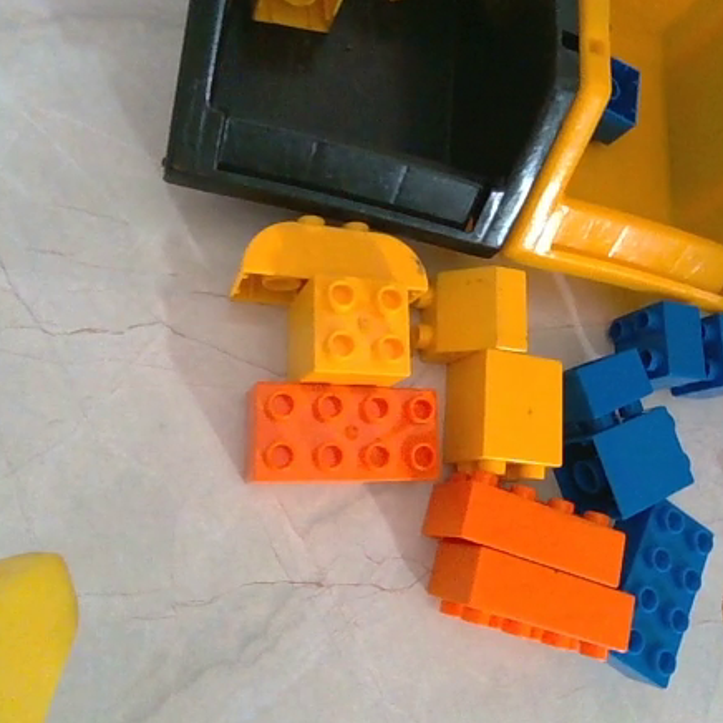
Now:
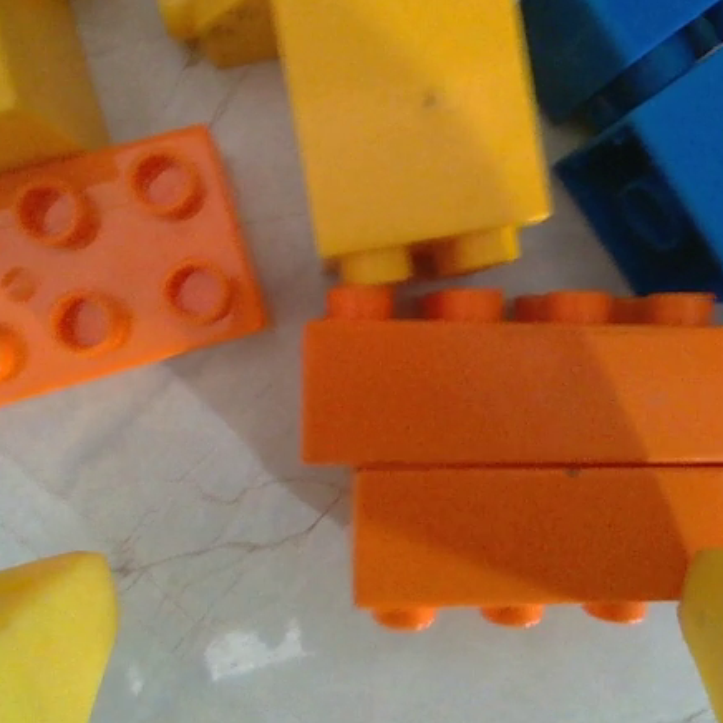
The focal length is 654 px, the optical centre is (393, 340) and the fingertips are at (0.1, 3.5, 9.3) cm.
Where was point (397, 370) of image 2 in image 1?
[500, 510]
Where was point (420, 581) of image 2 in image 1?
[489, 598]
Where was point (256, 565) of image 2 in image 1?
[382, 599]
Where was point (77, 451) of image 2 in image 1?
[314, 516]
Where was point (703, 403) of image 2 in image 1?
[603, 557]
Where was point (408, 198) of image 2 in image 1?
[515, 445]
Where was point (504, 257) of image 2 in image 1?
[538, 477]
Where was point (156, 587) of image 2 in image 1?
[332, 598]
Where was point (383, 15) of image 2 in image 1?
[520, 377]
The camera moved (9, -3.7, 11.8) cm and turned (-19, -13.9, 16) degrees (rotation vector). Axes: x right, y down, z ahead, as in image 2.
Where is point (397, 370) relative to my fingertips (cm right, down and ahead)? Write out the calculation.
Same point in image 1: (500, 510)
Lens distortion: small
Without the rotation = (500, 510) rotated by (19, 13.9, -16) degrees = (683, 234)
Parallax in x = 683 − 397 = 286 px
Pixels from centre = 683 − 393 = 290 px
Depth = (focal length × move right − pixels from centre × move ahead) / parallax = (654 × 9 − 290 × 11.8) / 286 = (5886 − 3422) / 286 = 2464 / 286 = 8.6 cm
Right of the camera = (x − centre x) × depth / focal length = (397 − 393) × 8.6 / 654 = 0.1 cm
Down from the camera = (y − centre y) × depth / focal length = (370 − 340) × 8.6 / 654 = 0.4 cm
From the fingertips = (right, down, depth) − fingertips = (0.1, 0.4, 8.6) − (0.1, 3.5, 9.3) = (0.0, -3.1, -0.7) cm
Would closing now pinch that exact spot? no
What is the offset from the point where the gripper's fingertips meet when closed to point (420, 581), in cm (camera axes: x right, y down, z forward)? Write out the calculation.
Same point in image 1: (489, 598)
Lens distortion: small
Without the rotation = (489, 598) rotated by (19, 13.9, -16) degrees = (688, 322)
Parallax in x = 688 − 420 = 268 px
Pixels from centre = 688 − 393 = 295 px
Depth = (focal length × move right − pixels from centre × move ahead) / parallax = (654 × 9 − 295 × 11.8) / 268 = (5886 − 3481) / 268 = 2405 / 268 = 9.0 cm
Right of the camera = (x − centre x) × depth / focal length = (420 − 393) × 9.0 / 654 = 0.4 cm
Down from the camera = (y − centre y) × depth / focal length = (581 − 340) × 9.0 / 654 = 3.3 cm
From the fingertips = (right, down, depth) − fingertips = (0.4, 3.3, 9.0) − (0.1, 3.5, 9.3) = (0.3, -0.2, -0.3) cm
Would closing now pinch that exact spot? yes
